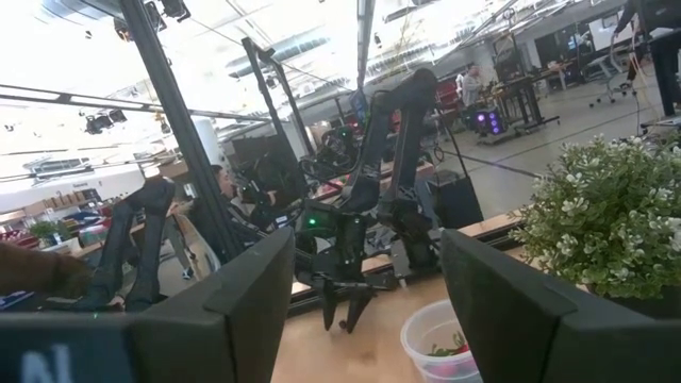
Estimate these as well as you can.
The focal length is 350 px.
1. Depth reading at the spot at [483, 307]?
[a] 0.05 meters
[b] 0.08 meters
[b] 0.08 meters
2. In this photo, does the spot at [535, 302] lie less than 0.03 meters from the point the shot was taken from?
[a] No
[b] Yes
[a] No
3. Work out how far the spot at [487, 88] is from the camera's viewpoint.
[a] 13.36 meters
[b] 9.22 meters
[c] 4.39 meters
[d] 6.36 meters
[c] 4.39 meters
4. Report the depth value at the spot at [629, 129].
[a] 0.35 meters
[b] 0.73 meters
[c] 3.12 meters
[d] 1.51 meters
[c] 3.12 meters
5. Which is farther away in this picture, the spot at [101, 100] or the spot at [300, 80]?
[a] the spot at [300, 80]
[b] the spot at [101, 100]
[a] the spot at [300, 80]
6. what is distance of the spot at [617, 96] to the camera
[a] 2.38 meters
[b] 3.95 meters
[b] 3.95 meters
7. How much distance lies between the spot at [483, 307] and the spot at [535, 302], point to point?
[a] 0.02 meters
[b] 0.04 meters
[a] 0.02 meters
